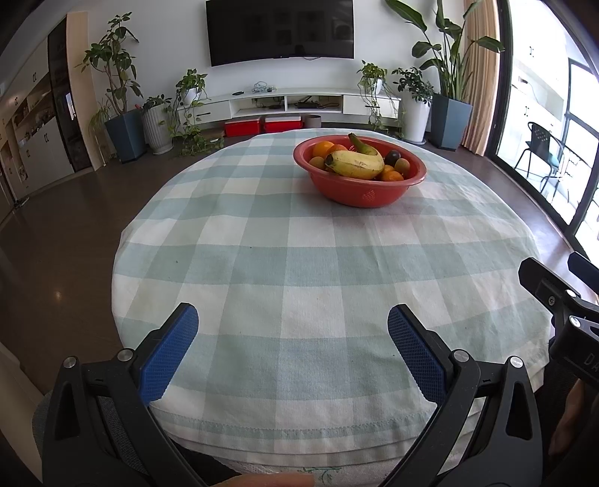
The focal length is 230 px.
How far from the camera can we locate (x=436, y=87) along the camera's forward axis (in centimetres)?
165.2

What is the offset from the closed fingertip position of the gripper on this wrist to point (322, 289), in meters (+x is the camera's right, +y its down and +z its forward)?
(0.029, 0.012, 0.080)

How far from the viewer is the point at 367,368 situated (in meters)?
0.149

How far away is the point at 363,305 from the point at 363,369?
0.200 ft

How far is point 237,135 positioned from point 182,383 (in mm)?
2237

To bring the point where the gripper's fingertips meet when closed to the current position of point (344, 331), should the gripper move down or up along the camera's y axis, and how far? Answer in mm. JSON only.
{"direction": "down", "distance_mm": 41}

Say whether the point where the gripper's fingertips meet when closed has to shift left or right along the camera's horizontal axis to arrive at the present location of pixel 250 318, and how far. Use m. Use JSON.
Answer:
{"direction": "left", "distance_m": 0.036}

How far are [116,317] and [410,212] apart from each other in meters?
0.382

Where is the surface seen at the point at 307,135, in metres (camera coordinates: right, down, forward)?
(0.038, -0.266, 0.545)

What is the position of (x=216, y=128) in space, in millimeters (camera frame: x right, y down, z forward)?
(-745, -1104, 2020)

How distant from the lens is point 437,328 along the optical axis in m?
0.167

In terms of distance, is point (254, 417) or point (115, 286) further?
point (115, 286)

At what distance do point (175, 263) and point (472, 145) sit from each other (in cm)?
281.7

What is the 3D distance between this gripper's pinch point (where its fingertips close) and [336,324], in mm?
74

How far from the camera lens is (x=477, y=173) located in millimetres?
1483

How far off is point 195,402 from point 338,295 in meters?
0.153

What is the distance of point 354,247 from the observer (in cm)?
24.9

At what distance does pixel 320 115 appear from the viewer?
2027mm

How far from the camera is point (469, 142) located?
5.955 ft

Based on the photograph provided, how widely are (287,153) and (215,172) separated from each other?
0.153 m

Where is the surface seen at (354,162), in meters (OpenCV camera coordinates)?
(0.069, -0.086, 0.241)

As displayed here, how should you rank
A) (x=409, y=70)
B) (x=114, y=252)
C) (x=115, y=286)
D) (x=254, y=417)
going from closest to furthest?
(x=254, y=417) < (x=115, y=286) < (x=114, y=252) < (x=409, y=70)

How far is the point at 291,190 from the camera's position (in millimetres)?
342

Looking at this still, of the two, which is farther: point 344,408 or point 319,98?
point 319,98

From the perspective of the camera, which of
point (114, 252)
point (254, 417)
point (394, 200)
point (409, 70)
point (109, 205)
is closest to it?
point (254, 417)

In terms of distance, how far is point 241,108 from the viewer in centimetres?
198.6

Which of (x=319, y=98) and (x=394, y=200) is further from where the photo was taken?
(x=319, y=98)
